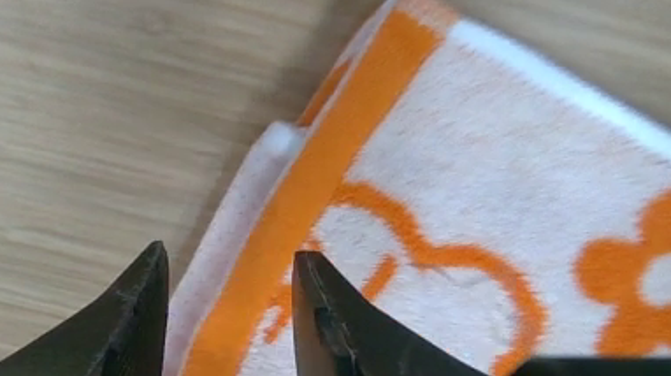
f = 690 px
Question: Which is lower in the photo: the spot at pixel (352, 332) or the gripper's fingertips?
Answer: the spot at pixel (352, 332)

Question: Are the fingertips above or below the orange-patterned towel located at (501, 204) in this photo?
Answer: below

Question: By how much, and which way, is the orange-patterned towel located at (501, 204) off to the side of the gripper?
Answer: right: 2.7 in

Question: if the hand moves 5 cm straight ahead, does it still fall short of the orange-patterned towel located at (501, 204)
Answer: no

